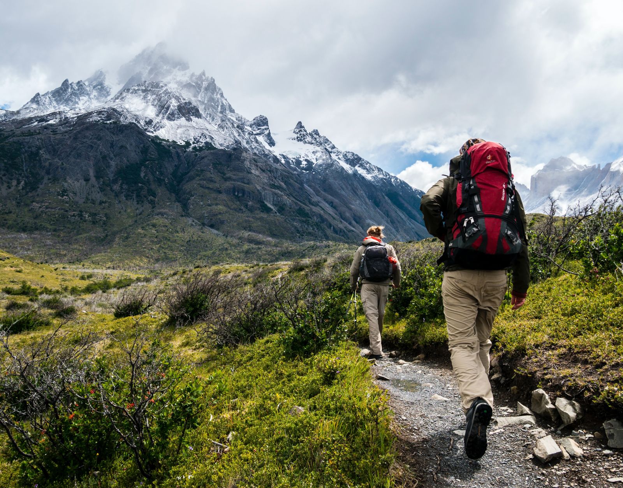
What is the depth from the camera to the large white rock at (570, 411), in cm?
282.4
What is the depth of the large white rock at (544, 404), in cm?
307.0
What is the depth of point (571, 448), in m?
2.492
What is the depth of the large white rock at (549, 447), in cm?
246.3
